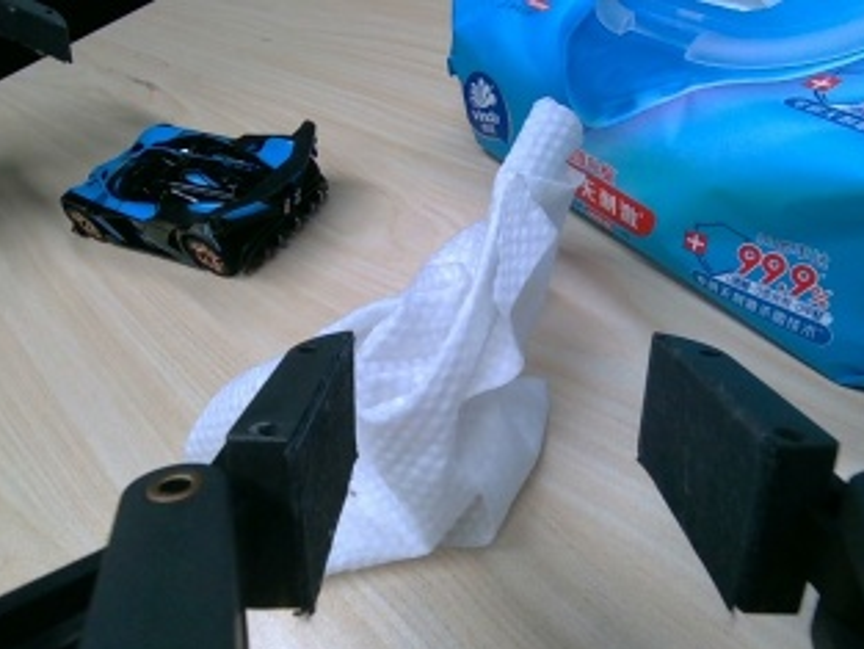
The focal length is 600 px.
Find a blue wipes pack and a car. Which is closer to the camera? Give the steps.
Blue wipes pack: at (801, 158), depth ≈ 13.7 cm
Car: at (200, 200), depth ≈ 24.6 cm
Compare the depths: 13.7 < 24.6
Closer: blue wipes pack
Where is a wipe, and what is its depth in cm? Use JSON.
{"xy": [451, 407], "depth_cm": 13.2}
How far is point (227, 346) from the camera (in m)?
0.223
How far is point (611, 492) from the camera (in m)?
0.152
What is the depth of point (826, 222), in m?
0.138
